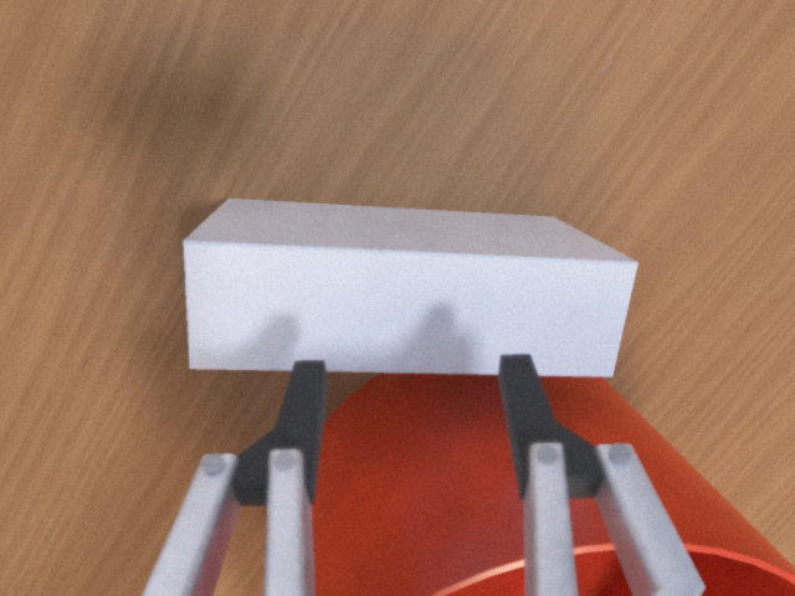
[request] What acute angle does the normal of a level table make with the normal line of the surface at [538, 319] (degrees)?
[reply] 0 degrees
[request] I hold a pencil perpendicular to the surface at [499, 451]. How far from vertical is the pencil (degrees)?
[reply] 89 degrees
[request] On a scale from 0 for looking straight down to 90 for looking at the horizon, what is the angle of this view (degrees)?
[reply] 20 degrees
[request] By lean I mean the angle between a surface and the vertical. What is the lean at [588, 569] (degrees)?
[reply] 90 degrees
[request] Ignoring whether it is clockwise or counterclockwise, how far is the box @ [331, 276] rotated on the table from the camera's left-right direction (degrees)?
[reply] 4 degrees
